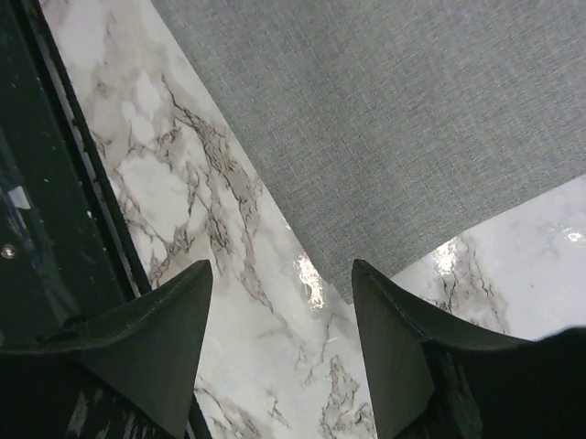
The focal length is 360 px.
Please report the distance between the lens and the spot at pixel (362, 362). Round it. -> The range from the camera to the spot at pixel (362, 362) is 24 centimeters.
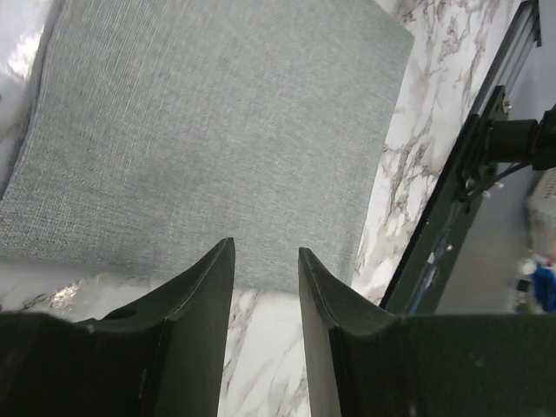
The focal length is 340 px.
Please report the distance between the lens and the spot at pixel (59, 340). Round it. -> The range from the camera to the spot at pixel (59, 340) is 4 centimeters.
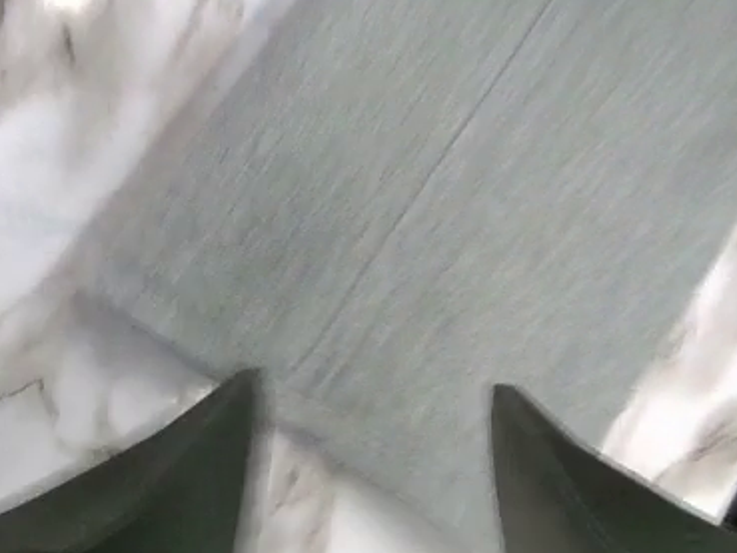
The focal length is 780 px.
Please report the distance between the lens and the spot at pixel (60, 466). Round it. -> The range from the camera to the spot at pixel (60, 466) is 20 centimeters.
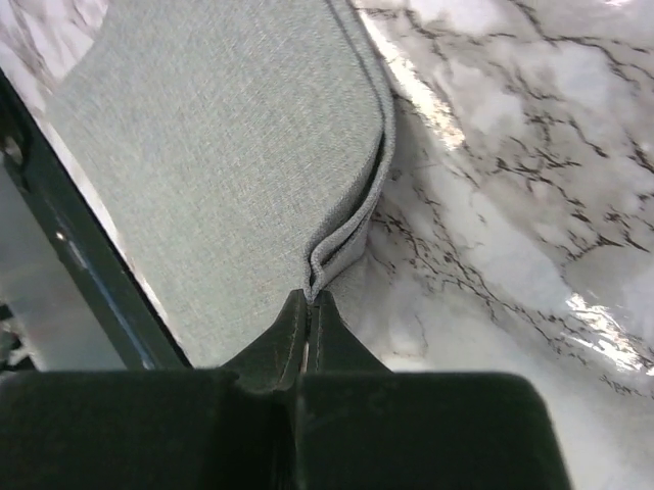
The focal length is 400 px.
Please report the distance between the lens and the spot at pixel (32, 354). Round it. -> The range from the camera to the spot at pixel (32, 354) is 76 centimeters.
